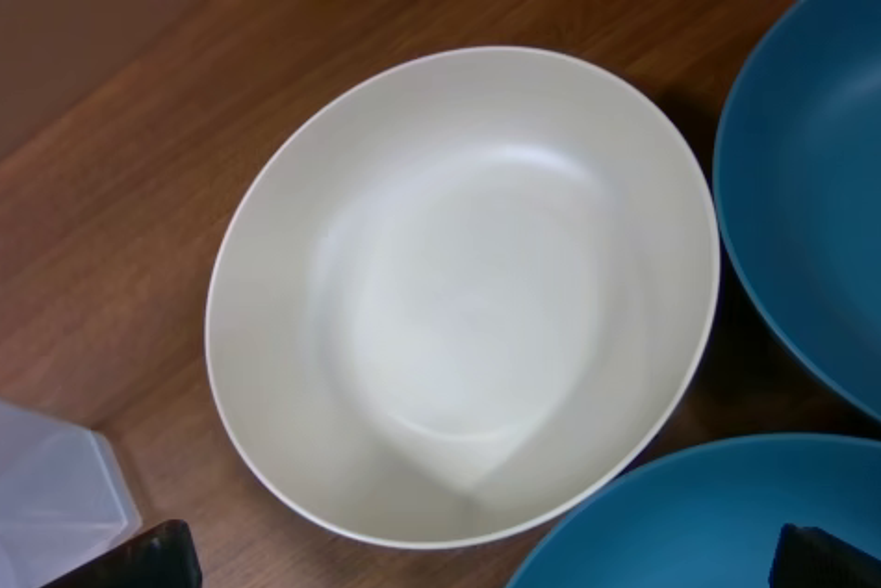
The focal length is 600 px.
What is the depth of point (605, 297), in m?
0.254
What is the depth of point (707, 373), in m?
0.236
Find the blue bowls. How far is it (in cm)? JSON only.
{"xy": [727, 555], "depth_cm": 20.6}
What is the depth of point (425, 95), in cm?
27.6
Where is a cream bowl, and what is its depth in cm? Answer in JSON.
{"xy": [468, 295], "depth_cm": 27.3}
